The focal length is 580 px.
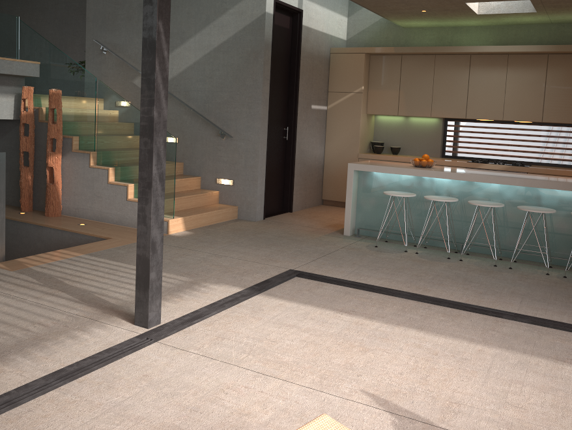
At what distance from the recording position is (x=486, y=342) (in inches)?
156

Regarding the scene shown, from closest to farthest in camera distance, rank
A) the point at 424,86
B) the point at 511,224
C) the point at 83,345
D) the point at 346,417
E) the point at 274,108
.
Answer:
the point at 346,417 → the point at 83,345 → the point at 511,224 → the point at 274,108 → the point at 424,86

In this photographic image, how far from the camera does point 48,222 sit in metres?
7.06

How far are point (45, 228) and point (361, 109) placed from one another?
16.2ft

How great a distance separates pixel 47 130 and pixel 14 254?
5.24 feet

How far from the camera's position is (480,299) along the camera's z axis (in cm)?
485

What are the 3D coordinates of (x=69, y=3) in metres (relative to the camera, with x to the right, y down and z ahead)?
(-4.89, -4.76, 12.69)

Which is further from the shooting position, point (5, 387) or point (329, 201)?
point (329, 201)

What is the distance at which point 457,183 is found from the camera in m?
6.59

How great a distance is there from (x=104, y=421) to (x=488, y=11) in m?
7.08

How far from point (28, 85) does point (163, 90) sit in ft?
16.4

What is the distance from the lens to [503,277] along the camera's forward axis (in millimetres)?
5582

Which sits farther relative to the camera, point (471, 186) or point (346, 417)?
point (471, 186)

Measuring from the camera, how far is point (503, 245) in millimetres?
6443

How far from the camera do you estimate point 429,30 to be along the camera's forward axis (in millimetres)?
8936

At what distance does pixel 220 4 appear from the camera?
7645mm

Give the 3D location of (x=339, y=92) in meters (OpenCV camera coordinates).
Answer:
(0.87, -1.98, 9.18)

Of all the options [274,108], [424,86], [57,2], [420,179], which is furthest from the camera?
[57,2]

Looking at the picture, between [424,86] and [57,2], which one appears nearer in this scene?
[424,86]

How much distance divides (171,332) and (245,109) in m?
4.42

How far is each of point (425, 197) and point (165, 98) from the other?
356 cm

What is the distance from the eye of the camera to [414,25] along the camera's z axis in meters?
8.79

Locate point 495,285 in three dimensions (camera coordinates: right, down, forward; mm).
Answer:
(1907, 637, 5295)
